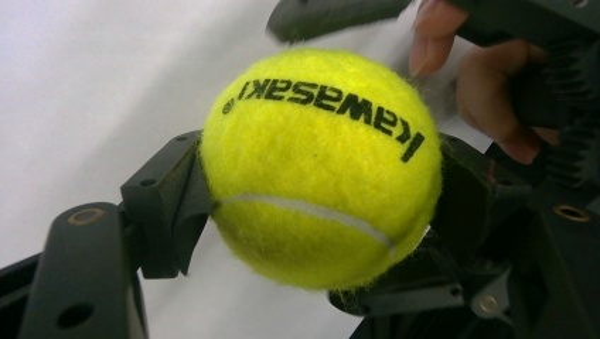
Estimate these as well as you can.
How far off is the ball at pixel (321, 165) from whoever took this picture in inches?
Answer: About 2.6 inches
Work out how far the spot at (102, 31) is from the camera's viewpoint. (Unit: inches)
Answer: About 5.1 inches
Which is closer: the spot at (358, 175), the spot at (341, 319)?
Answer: The spot at (358, 175)
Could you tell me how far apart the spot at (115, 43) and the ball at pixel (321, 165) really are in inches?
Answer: About 4.7 inches
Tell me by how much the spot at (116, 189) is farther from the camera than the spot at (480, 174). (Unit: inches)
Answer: About 2.5 inches
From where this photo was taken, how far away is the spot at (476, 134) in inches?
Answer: About 7.5 inches
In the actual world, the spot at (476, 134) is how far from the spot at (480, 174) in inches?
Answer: About 5.2 inches
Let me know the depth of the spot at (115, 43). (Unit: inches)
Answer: About 5.2 inches
